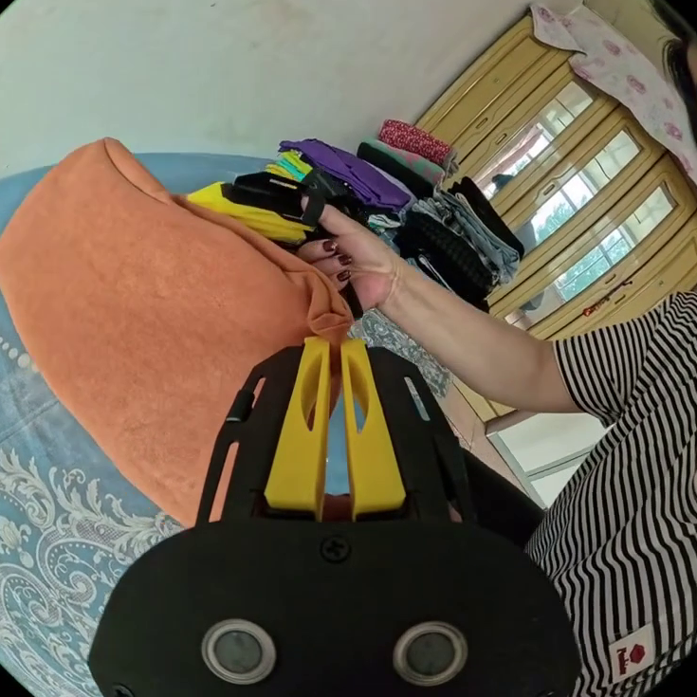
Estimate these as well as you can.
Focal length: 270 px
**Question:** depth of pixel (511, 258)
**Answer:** The camera is 93.4 centimeters from pixel (511, 258).

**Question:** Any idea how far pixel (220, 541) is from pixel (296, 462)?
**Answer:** I get 3.0 centimeters.

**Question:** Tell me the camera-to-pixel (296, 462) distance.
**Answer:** Approximately 7.1 centimeters.

